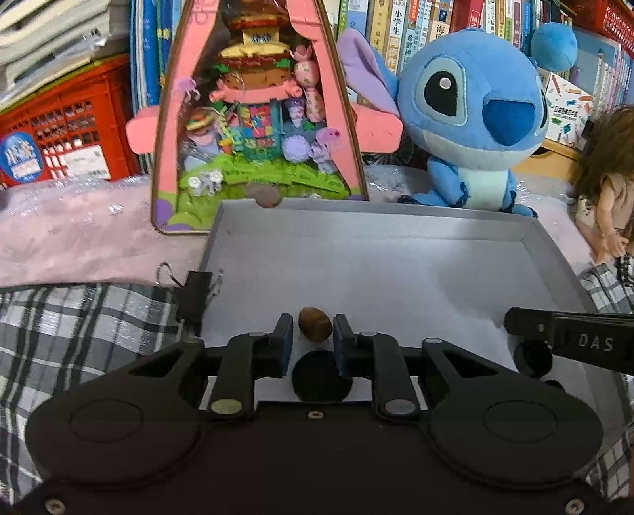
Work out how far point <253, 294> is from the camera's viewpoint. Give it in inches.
7.3 in

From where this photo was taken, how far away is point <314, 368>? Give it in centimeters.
15.3 cm

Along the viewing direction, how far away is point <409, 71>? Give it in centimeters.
19.4 cm

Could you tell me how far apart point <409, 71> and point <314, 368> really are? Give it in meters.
0.222 m

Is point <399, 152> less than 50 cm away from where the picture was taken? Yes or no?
yes

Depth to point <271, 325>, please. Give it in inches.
6.8 in

